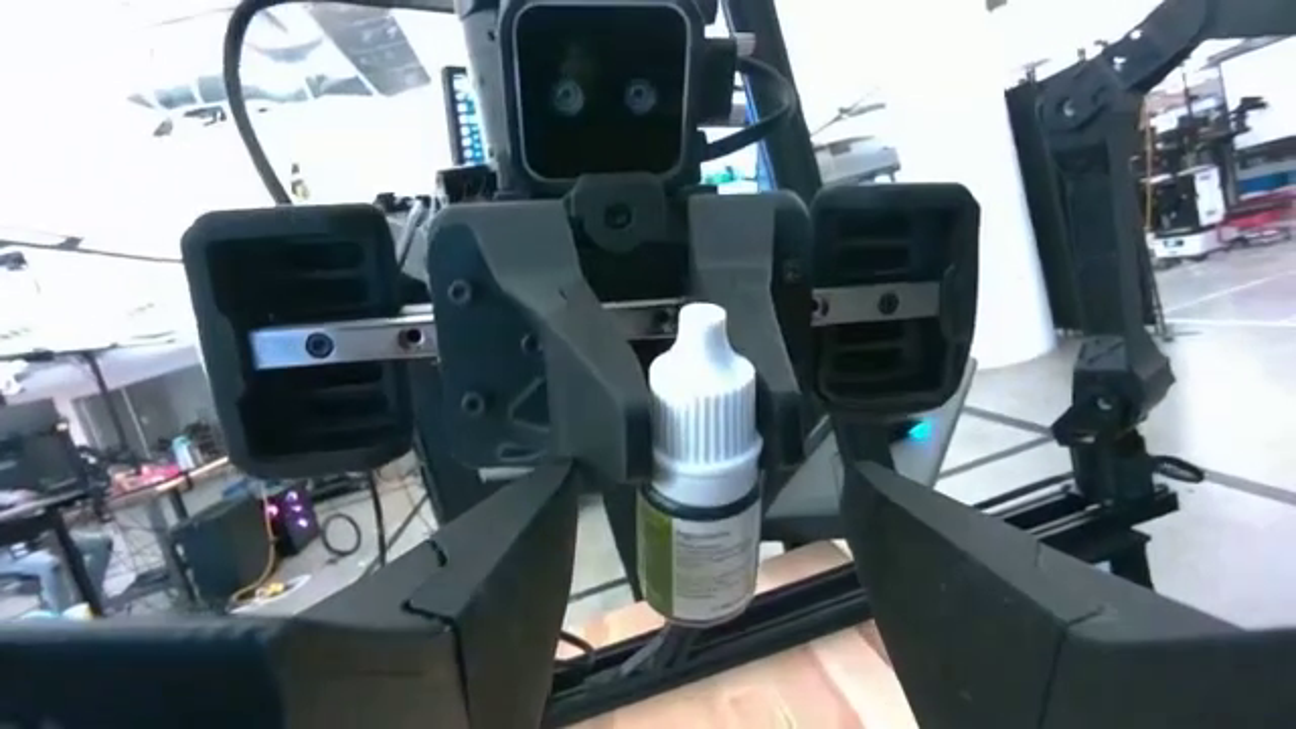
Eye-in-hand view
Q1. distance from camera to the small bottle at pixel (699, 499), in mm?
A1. Approximately 86 mm

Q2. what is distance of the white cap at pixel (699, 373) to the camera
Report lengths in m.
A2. Approximately 0.083 m

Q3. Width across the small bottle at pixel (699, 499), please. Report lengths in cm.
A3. Approximately 1.4 cm

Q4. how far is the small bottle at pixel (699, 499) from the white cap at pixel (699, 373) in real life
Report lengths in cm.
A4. Approximately 1.7 cm

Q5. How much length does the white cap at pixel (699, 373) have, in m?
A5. Approximately 0.022 m

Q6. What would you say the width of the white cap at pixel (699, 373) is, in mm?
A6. Approximately 13 mm

